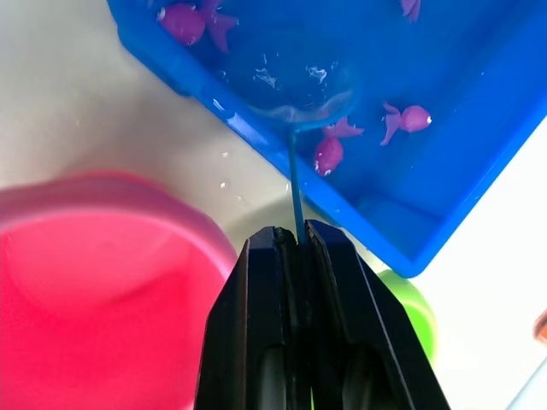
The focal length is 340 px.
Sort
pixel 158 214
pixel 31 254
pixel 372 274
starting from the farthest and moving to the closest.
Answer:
pixel 31 254
pixel 158 214
pixel 372 274

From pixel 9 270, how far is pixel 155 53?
0.138 meters

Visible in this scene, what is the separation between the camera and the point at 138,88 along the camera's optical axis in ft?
0.597

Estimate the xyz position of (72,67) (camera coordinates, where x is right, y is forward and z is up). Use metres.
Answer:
(-0.104, 0.170, 0.070)

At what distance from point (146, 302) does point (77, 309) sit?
3.7 centimetres

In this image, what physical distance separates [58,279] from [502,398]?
55.1cm

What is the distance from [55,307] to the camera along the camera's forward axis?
18.0 cm

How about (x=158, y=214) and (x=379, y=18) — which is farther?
(x=379, y=18)

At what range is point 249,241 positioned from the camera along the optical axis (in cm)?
7.8

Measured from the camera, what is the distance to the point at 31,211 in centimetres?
9.5

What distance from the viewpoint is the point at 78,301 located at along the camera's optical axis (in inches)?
7.29

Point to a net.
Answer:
[295,171]

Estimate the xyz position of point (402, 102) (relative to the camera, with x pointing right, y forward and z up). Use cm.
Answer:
(8.7, 22.3, 6.8)

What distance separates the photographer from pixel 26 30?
0.524ft

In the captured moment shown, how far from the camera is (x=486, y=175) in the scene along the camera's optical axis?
184 mm

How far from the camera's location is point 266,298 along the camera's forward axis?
0.061 m

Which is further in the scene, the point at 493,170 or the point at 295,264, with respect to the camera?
the point at 493,170

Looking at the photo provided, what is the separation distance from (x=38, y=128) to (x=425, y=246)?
8.50 inches
